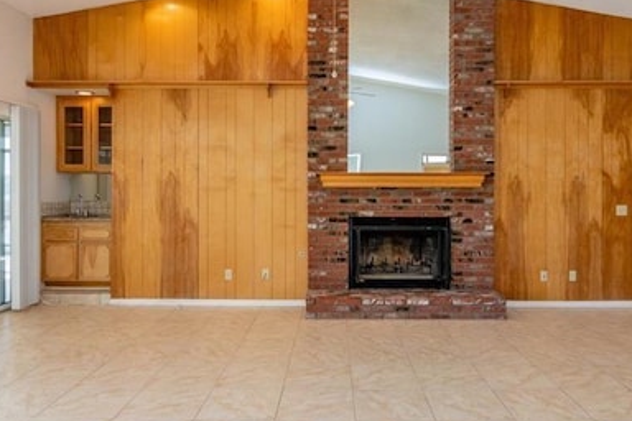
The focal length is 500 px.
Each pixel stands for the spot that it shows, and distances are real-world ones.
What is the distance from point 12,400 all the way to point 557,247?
518 centimetres

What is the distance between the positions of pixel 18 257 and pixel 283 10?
3959 millimetres

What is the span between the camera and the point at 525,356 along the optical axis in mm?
3961

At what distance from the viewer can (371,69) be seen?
5.40 m

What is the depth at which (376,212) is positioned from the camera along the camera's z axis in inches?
215

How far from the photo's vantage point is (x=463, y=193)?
537 cm

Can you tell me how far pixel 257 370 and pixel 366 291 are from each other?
183 centimetres

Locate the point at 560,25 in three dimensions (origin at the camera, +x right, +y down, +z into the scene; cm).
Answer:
(275, -208, 535)

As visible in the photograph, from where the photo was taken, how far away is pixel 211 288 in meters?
5.78

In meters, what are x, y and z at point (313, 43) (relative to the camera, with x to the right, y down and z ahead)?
(-0.01, -1.84, 5.41)

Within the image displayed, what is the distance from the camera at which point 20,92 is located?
5.56m

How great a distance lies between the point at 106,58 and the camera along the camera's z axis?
5712 mm

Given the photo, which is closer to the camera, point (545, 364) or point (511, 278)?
point (545, 364)

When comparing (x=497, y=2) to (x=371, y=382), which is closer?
(x=371, y=382)

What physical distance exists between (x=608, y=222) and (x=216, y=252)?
4.44m

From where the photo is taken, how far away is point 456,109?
5368 mm

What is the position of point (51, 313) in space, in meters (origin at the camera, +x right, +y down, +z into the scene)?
(-2.80, 1.08, 5.56)

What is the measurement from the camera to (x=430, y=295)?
5.17m

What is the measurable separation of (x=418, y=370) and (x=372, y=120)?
9.12 ft

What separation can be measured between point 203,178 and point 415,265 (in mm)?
2600

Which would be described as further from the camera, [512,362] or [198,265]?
[198,265]
